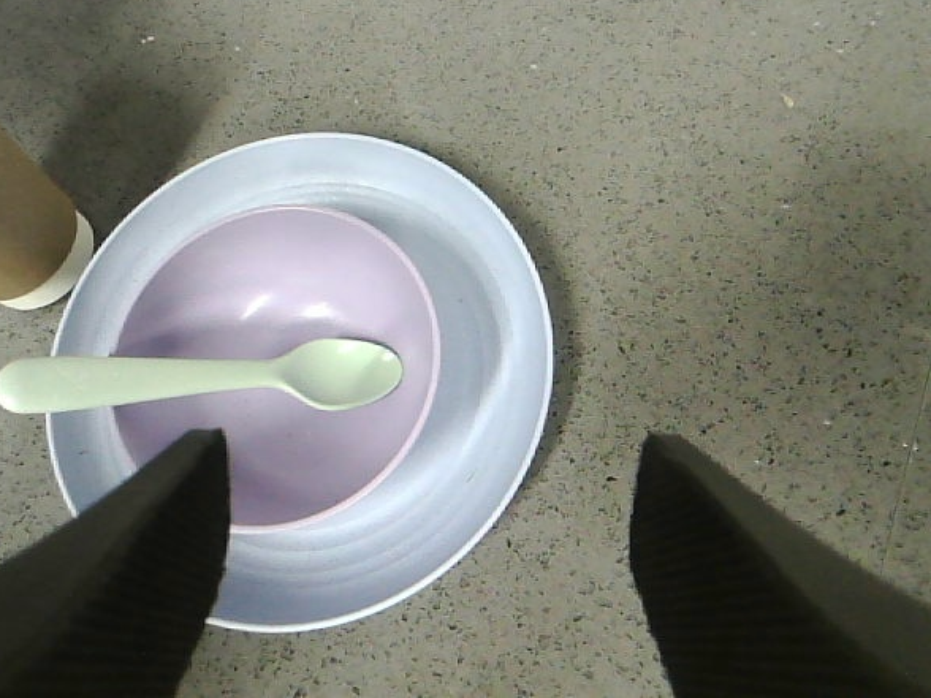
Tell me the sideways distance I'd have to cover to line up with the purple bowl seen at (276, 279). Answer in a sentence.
The sideways correction needed to align the end effector with the purple bowl seen at (276, 279) is 7.1 cm left.

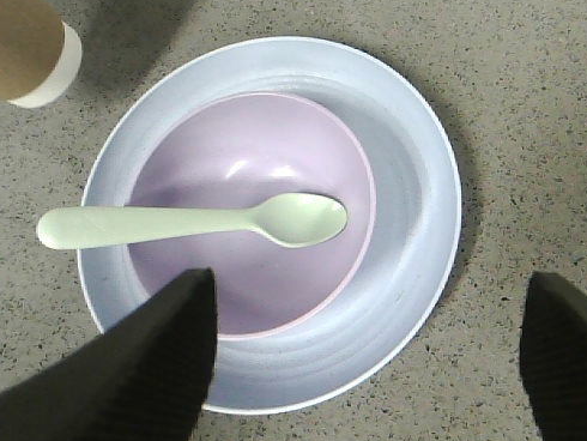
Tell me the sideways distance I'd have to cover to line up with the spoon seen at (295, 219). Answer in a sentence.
The sideways correction needed to align the end effector with the spoon seen at (295, 219) is 4.3 cm left.

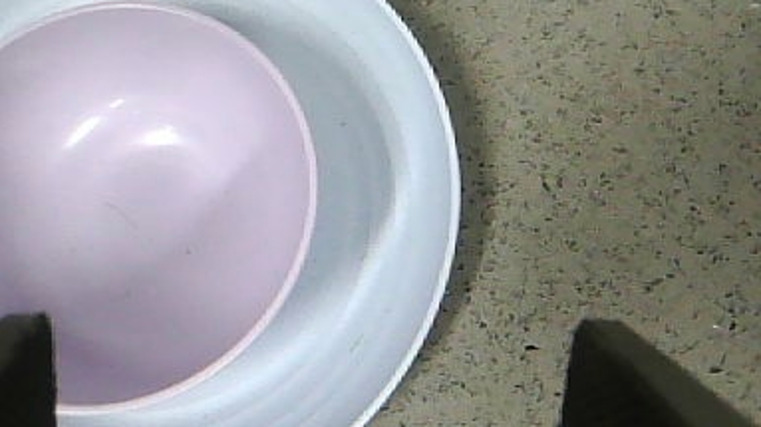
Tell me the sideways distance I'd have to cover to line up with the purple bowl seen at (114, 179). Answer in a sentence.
The sideways correction needed to align the end effector with the purple bowl seen at (114, 179) is 7.0 cm left.

